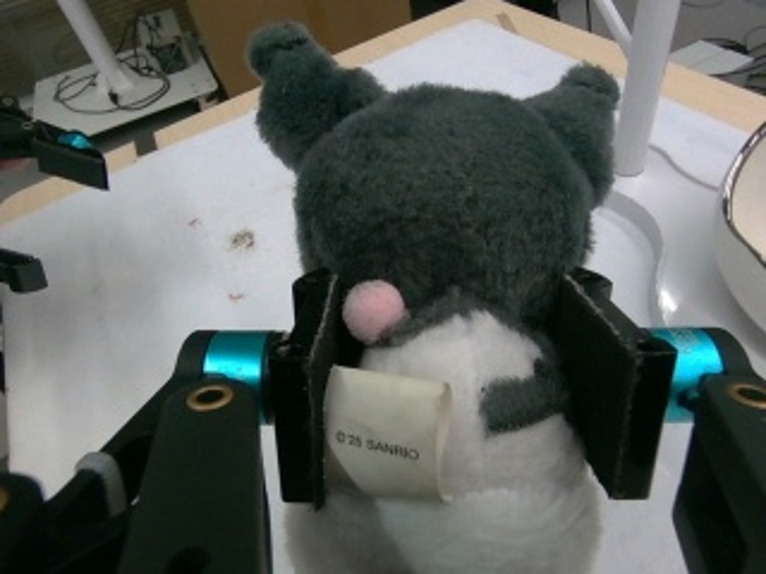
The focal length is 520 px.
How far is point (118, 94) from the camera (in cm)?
188.6
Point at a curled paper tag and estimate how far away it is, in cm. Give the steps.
Pixel: (388, 434)
Opposite edges: (325, 432), (445, 435)
Size in the image = sqrt((445 - 325)^2 + (435 - 432)^2) = 120 px
Real size: about 1.8 cm
Distance from the camera = focal length * real size / size in the image = 520 * 1.8 / 120 = 7.8 cm
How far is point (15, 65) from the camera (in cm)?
216.2
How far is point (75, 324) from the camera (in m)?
0.345
